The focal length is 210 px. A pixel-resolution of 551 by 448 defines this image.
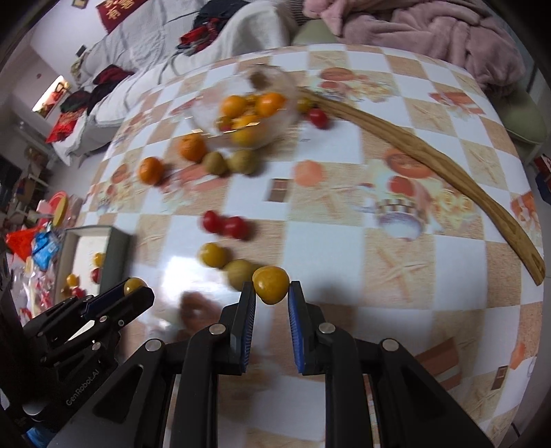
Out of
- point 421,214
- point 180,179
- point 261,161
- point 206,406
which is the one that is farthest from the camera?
point 180,179

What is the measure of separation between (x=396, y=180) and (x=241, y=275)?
0.162 meters

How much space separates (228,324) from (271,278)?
0.039 metres

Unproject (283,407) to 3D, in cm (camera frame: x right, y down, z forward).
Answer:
(1.1, 14.2, 13.2)

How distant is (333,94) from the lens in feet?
0.725

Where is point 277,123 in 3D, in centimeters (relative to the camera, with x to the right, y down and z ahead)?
(0.7, -10.5, 18.0)

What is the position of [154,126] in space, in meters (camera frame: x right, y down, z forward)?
(-0.216, -0.202, 0.315)

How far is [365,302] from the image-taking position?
0.477 feet

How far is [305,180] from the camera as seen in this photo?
19.2cm

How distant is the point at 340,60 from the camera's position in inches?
9.33

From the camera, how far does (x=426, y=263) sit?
13.9cm

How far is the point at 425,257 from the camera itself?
0.140 m

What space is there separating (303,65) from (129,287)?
14.62 inches

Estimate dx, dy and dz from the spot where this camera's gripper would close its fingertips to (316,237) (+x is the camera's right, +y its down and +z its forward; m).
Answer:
(0.037, -0.035, 0.043)

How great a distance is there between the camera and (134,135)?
1.098 feet

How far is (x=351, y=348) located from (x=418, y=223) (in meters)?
0.139

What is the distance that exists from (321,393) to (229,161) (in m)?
0.227

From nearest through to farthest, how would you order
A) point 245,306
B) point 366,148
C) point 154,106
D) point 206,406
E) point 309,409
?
point 206,406 < point 245,306 < point 309,409 < point 366,148 < point 154,106

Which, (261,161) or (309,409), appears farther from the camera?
(261,161)

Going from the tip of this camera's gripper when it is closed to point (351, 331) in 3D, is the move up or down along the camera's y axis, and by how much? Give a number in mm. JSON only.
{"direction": "down", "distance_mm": 37}

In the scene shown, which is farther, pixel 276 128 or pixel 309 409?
pixel 276 128

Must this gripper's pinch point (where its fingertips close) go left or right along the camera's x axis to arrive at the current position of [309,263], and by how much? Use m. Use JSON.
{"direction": "right", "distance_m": 0.030}

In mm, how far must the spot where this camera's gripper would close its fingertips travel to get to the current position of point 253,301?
23

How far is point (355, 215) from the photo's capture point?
16.8cm

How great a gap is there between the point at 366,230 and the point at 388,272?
0.129 feet

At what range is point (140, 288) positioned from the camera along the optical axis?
0.137 m
